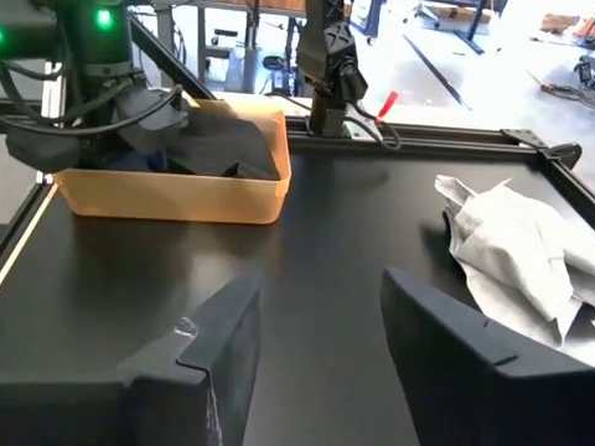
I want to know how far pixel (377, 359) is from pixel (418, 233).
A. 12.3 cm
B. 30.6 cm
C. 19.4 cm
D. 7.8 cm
C. 19.4 cm
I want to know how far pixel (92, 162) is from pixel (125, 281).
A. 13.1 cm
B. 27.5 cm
A. 13.1 cm
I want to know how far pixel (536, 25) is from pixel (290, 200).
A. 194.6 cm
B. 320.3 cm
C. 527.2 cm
C. 527.2 cm
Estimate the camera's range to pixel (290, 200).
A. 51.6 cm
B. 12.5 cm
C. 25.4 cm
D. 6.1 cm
A. 51.6 cm
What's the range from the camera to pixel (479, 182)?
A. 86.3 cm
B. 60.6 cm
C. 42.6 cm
B. 60.6 cm
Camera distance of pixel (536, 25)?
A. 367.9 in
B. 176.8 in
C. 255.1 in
B. 176.8 in
